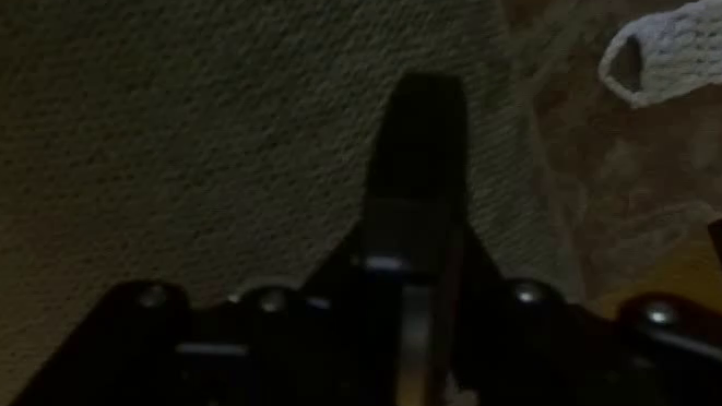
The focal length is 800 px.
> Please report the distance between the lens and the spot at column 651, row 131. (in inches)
16.8
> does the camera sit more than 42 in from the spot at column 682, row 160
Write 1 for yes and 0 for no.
0
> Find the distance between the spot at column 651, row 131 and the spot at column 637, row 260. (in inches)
2.9
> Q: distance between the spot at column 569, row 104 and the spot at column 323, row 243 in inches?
8.8
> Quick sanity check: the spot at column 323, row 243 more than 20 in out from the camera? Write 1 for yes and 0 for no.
0
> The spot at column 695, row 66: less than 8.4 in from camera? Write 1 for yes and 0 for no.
0
